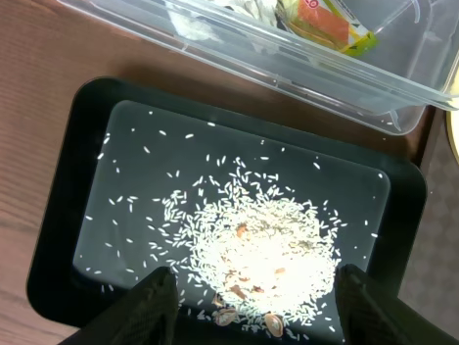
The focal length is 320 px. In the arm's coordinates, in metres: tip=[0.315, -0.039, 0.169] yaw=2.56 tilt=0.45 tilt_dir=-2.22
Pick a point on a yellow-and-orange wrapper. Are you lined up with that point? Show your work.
Yellow-and-orange wrapper: at (314, 14)
Spot straight below the gripper: (245, 208)
Error right in the picture ~ 0.054 m
Error up in the picture ~ 0.156 m
Picture right, in the arm's axes = (cos(yaw), sin(yaw)) = (cos(2.56), sin(2.56)) = (-0.836, 0.549)
Picture up, in the arm's axes = (-sin(yaw), cos(yaw)) = (-0.549, -0.836)
Move = error right * picture right + error up * picture up = 0.054 * (-0.836, 0.549) + 0.156 * (-0.549, -0.836) = (-0.131, -0.101) m
Goal = tip + move = (0.315, -0.039) + (-0.131, -0.101) = (0.184, -0.140) m
Distance to move = sqrt((-0.131)**2 + (-0.101)**2) = 0.165 m
Lined up (within 0.02 m)? 0.165 >= 0.02, so no
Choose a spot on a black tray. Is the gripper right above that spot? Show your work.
Black tray: at (112, 106)
Spot straight below the gripper: (245, 208)
Error right in the picture ~ -0.112 m
Error up in the picture ~ 0.084 m
Picture right, in the arm's axes = (cos(yaw), sin(yaw)) = (cos(2.56), sin(2.56)) = (-0.836, 0.549)
Picture up, in the arm's axes = (-sin(yaw), cos(yaw)) = (-0.549, -0.836)
Move = error right * picture right + error up * picture up = -0.112 * (-0.836, 0.549) + 0.084 * (-0.549, -0.836) = (0.048, -0.132) m
Goal = tip + move = (0.315, -0.039) + (0.048, -0.132) = (0.363, -0.171) m
Distance to move = sqrt(0.048**2 + (-0.132)**2) = 0.140 m
Lined up (within 0.02 m)? 0.140 >= 0.02, so no
